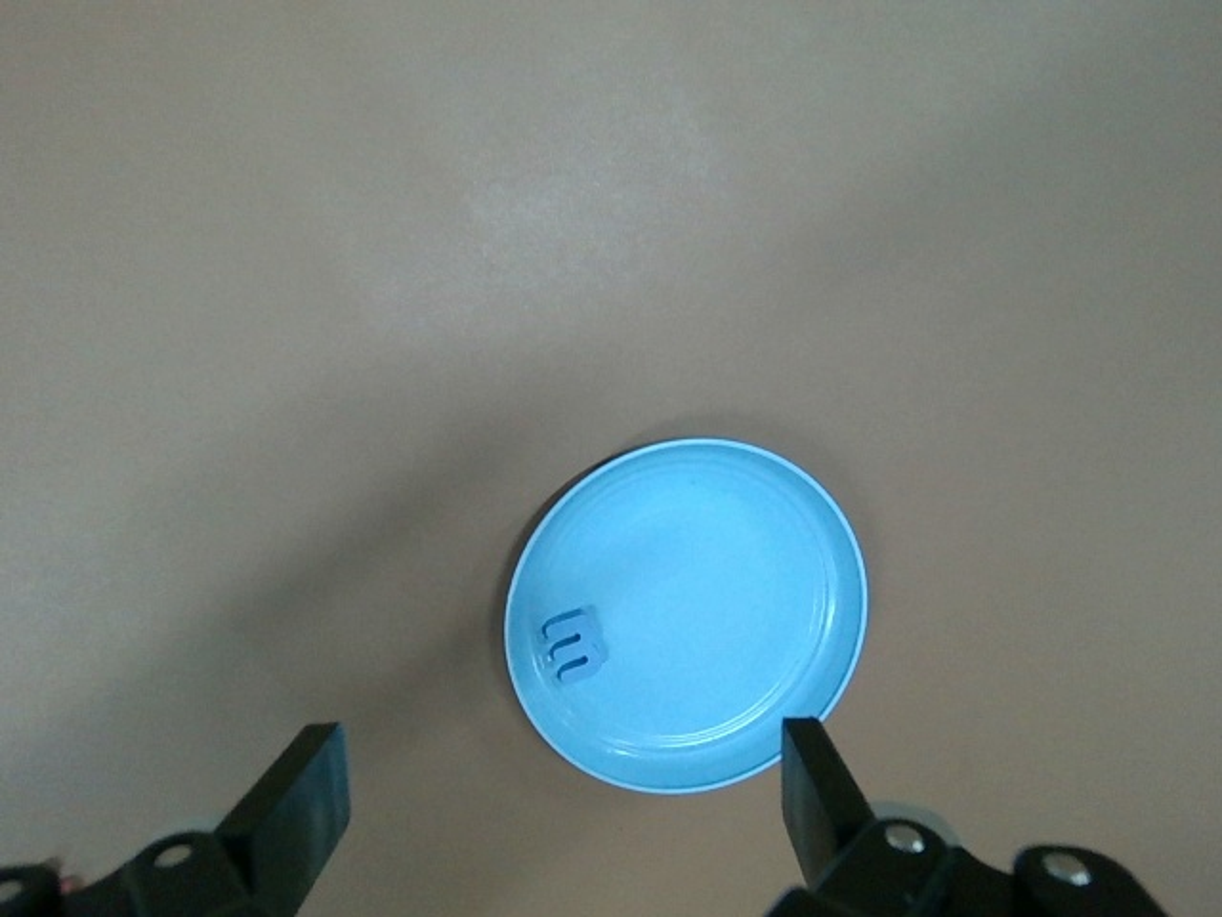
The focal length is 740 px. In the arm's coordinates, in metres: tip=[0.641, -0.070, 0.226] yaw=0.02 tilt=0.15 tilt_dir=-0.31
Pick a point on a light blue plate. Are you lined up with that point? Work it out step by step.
Light blue plate: at (684, 612)
Spot straight below the gripper: (526, 505)
Gap right in the picture ~ 0.085 m
Gap up in the picture ~ -0.065 m
Picture right, in the arm's axes = (cos(yaw), sin(yaw)) = (cos(0.02), sin(0.02)) = (1.000, 0.020)
Picture up, in the arm's axes = (-sin(yaw), cos(yaw)) = (-0.020, 1.000)
Move = gap right * picture right + gap up * picture up = 0.085 * (1.000, 0.020) + (-0.065) * (-0.020, 1.000) = (0.086, -0.063) m
Goal = tip + move = (0.641, -0.070) + (0.086, -0.063) = (0.727, -0.133) m
Distance to move = sqrt(0.086**2 + (-0.063)**2) = 0.107 m
Lined up (within 0.02 m)? 0.107 >= 0.02, so no
